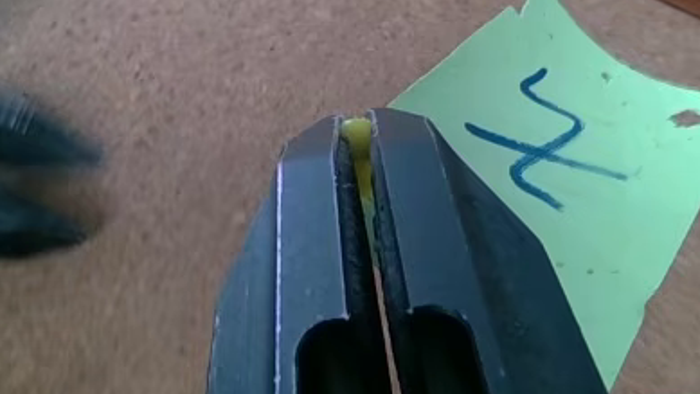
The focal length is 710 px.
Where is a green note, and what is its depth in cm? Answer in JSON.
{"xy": [567, 171], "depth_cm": 22.1}
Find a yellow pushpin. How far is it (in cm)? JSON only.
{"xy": [353, 139], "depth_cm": 9.0}
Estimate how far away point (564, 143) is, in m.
0.228
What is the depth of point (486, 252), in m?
0.067
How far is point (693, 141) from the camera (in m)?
0.227
